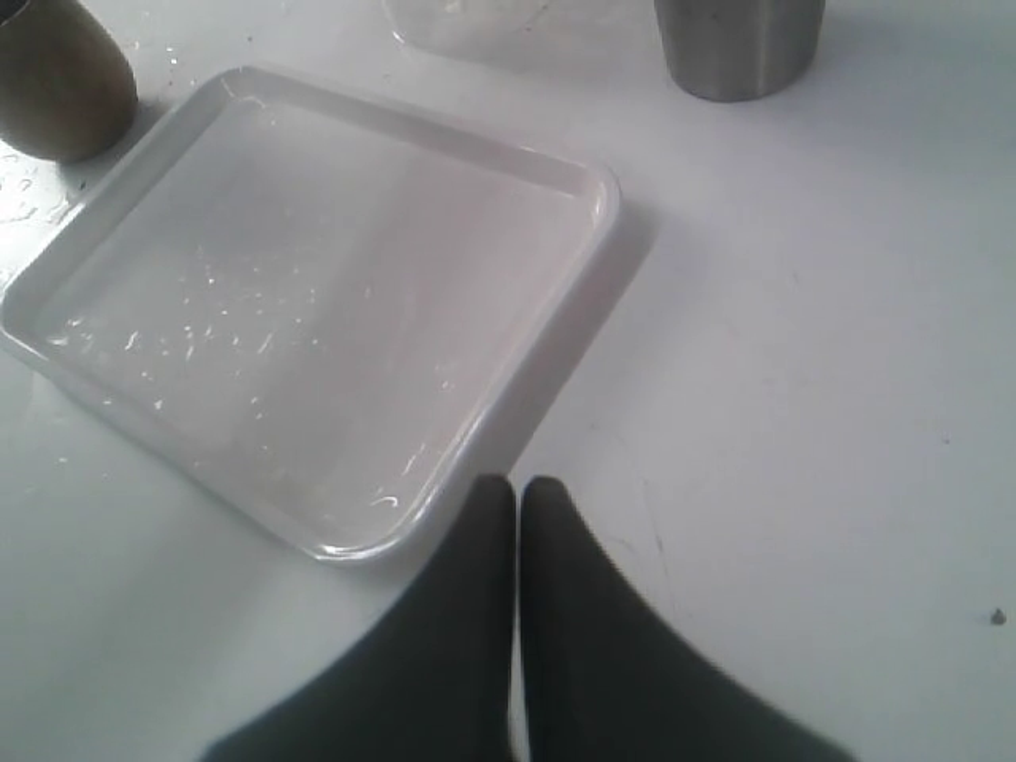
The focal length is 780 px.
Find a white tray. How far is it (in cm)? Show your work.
Pixel: (329, 297)
Edge pixels: (193, 476), (434, 114)
Size in the image = sqrt((434 - 193)**2 + (476 - 114)**2) = 435 px
True size ~ 18.2 cm
Distance = focal length * true size / size in the image = 780 * 18.2 / 435 = 32.6 cm
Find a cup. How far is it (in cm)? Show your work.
Pixel: (732, 48)
Edge pixels: (665, 50), (815, 50)
Size in the image = 815 - 665 = 150 px
True size ~ 5.8 cm
Distance = focal length * true size / size in the image = 780 * 5.8 / 150 = 30.2 cm
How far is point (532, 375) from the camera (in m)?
0.28
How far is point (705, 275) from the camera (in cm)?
28.4
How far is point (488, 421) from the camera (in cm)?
26.7
